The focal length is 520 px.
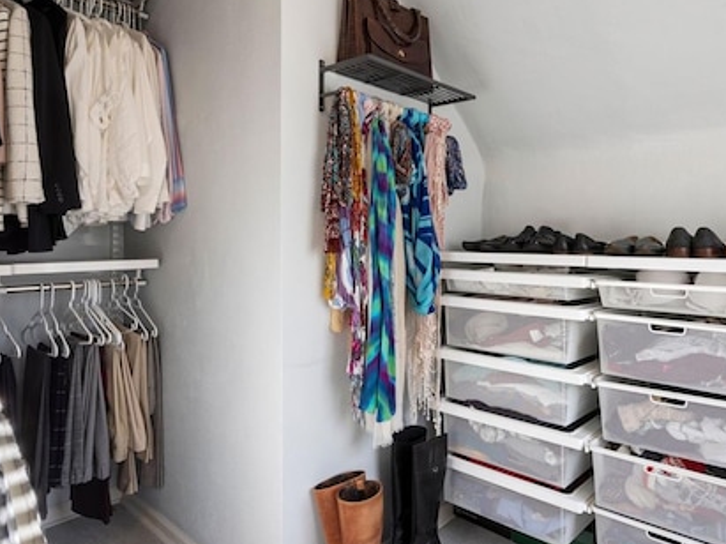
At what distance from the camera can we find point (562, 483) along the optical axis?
1.67 meters

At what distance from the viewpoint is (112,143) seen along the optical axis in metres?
1.83

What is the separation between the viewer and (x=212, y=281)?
1916mm

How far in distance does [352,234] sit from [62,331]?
1.24 m

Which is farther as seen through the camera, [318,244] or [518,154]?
[518,154]

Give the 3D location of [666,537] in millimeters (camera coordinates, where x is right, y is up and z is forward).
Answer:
(893, -776, 1474)

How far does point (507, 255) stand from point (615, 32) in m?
0.86

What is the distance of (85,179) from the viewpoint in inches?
69.4

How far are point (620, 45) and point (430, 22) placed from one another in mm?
741

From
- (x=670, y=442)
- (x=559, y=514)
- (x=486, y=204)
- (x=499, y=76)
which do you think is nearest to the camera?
(x=670, y=442)

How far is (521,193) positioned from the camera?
2.28 metres

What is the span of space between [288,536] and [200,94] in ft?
4.99

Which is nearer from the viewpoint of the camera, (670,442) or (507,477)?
(670,442)

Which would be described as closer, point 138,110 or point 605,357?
point 605,357

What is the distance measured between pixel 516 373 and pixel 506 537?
30.8 inches

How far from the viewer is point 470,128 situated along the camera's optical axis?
2.31 metres

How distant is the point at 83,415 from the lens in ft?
6.40

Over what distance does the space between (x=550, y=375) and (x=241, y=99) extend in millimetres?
1349

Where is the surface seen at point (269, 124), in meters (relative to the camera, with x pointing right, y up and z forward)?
(-0.28, 0.46, 1.63)

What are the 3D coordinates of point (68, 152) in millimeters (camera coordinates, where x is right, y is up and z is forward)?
(-889, 371, 1688)

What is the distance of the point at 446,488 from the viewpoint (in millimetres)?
2023

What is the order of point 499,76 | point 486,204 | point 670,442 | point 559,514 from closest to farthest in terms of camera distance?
1. point 670,442
2. point 559,514
3. point 499,76
4. point 486,204

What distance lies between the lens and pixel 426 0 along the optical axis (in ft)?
6.34
